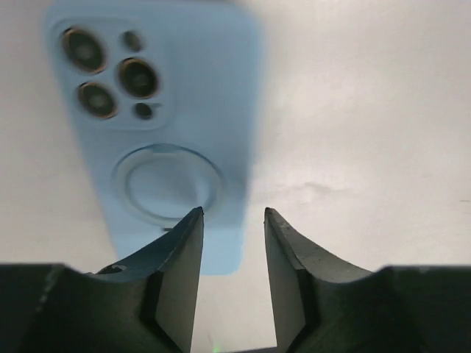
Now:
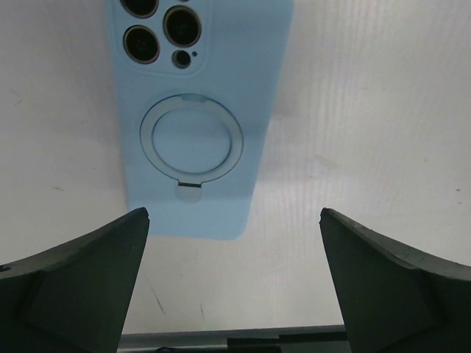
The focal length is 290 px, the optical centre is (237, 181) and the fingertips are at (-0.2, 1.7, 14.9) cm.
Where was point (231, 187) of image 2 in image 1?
[218, 226]
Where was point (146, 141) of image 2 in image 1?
[120, 193]
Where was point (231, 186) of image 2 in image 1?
[218, 225]
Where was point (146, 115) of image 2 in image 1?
[116, 169]
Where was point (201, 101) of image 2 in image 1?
[172, 150]
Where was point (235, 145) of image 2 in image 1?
[215, 187]
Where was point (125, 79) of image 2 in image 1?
[86, 137]
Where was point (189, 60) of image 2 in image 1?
[152, 112]
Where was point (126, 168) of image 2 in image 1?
[105, 220]
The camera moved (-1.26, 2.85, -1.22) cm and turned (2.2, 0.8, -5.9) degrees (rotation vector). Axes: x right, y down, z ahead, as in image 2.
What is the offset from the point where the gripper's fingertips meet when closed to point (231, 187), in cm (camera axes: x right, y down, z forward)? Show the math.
Same point in image 1: (218, 226)
Lens distortion: small
With the camera's turn undone = (218, 226) rotated by (-2.2, -0.8, 5.9) degrees = (209, 235)
Shift in y = 235 − 187 = 48 px
Pixels from centre = 235 − 181 = 54 px
Depth = (focal length × move down − pixels from centre × move ahead) ÷ shift = (290 × 2.85 − 54 × (-1.22)) ÷ 48 = (826.5 − (-65.88)) ÷ 48 = 892.38 ÷ 48 = 18.6 cm
Right of the camera = (x − centre x) × depth ÷ focal length = (231 − 237) × 18.6 ÷ 290 = -0.4 cm
Down from the camera = (y − centre y) × depth ÷ focal length = (187 − 181) × 18.6 ÷ 290 = 0.4 cm
Offset = (right, down, depth) − fingertips = (-0.4, 0.4, 18.6) − (-0.2, 1.7, 14.9) = (-0.2, -1.3, 3.7) cm
Between the fingers? no
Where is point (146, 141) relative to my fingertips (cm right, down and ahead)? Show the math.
Same point in image 1: (120, 193)
Lens distortion: small
With the camera's turn undone = (120, 193) rotated by (-2.2, -0.8, 5.9) degrees = (114, 192)
Shift in y = 192 − 141 = 51 px
Pixels from centre = 192 − 181 = 11 px
Depth = (focal length × move down − pixels from centre × move ahead) ÷ shift = (290 × 2.85 − 11 × (-1.22)) ÷ 51 = (826.5 − (-13.42)) ÷ 51 = 839.92 ÷ 51 = 16.5 cm
Right of the camera = (x − centre x) × depth ÷ focal length = (146 − 237) × 16.5 ÷ 290 = -5.2 cm
Down from the camera = (y − centre y) × depth ÷ focal length = (141 − 181) × 16.5 ÷ 290 = -2.3 cm
Offset = (right, down, depth) − fingertips = (-5.2, -2.3, 16.5) − (-0.2, 1.7, 14.9) = (-5.0, -4.0, 1.6) cm
Between the fingers? no
